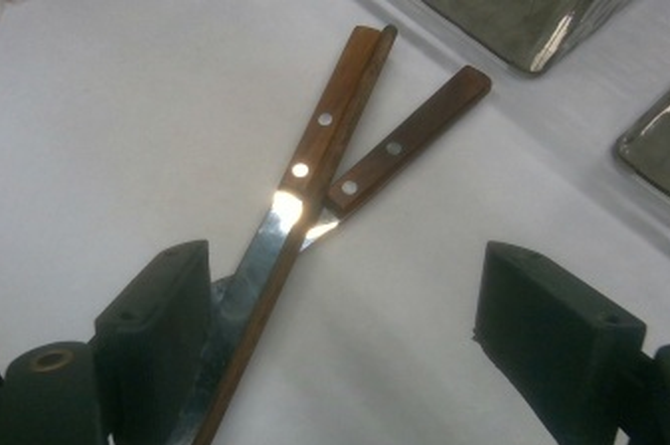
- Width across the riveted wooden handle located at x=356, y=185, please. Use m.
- Roughly 0.014 meters.
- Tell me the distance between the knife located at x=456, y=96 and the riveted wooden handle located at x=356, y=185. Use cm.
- About 6.5 centimeters, straight-line.
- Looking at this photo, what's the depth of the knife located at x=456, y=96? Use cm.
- 18.9 centimeters or so.
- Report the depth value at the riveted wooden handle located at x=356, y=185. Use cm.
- I'd say 17.1 centimeters.
